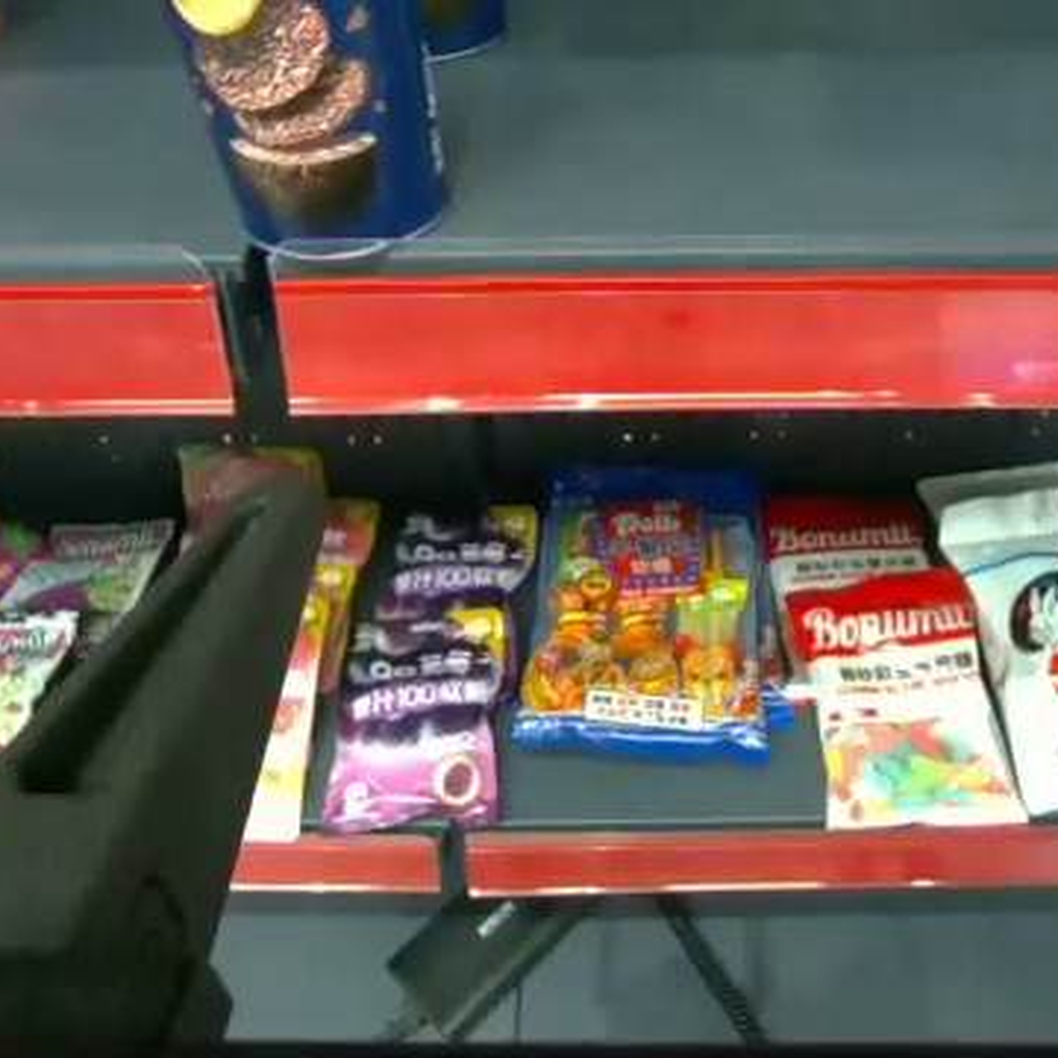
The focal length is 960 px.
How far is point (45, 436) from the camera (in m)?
0.76
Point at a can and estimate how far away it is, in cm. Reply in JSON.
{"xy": [312, 77], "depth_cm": 24.2}
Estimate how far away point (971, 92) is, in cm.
34.7
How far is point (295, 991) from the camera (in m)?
0.91
